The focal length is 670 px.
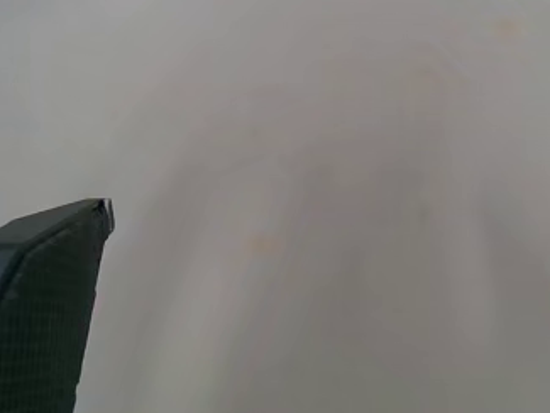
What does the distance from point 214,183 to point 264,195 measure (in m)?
0.01

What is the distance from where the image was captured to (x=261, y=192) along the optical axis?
0.567ft

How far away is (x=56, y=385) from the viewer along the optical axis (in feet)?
0.27

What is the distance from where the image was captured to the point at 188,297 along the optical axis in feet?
0.50

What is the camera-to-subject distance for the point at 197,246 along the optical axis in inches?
6.34

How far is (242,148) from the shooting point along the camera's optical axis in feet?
0.60

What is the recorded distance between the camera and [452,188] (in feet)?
0.56

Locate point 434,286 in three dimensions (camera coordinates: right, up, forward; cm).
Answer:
(3.6, -1.8, 15.1)

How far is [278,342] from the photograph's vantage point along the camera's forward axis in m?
0.14

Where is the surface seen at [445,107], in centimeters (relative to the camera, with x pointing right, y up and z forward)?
(5.1, 2.9, 19.4)

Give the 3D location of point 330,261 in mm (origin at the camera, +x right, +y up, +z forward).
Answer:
(13, -13, 158)

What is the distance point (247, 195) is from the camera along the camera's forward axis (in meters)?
0.17

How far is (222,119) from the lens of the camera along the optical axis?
191 millimetres
